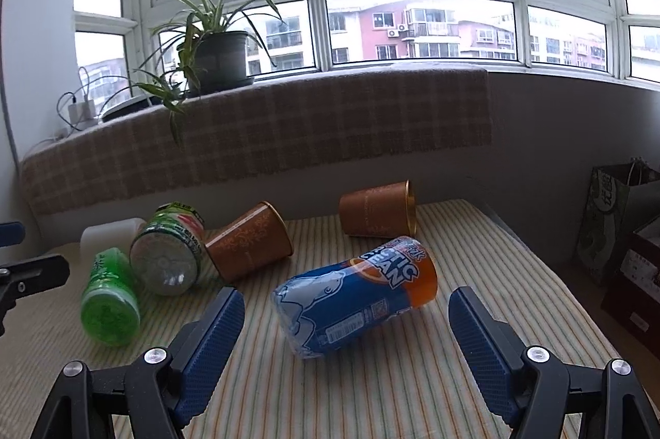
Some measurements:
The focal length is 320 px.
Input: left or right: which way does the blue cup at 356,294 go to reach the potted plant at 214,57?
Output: left
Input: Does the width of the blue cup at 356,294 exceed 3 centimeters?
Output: Yes.
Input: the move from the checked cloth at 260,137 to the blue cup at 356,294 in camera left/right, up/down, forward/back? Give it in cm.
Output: right by 13.1 / down by 16.3 / back by 22.3
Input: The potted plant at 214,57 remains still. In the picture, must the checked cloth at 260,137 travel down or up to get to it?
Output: up
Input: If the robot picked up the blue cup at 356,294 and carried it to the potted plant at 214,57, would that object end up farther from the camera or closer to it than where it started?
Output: farther
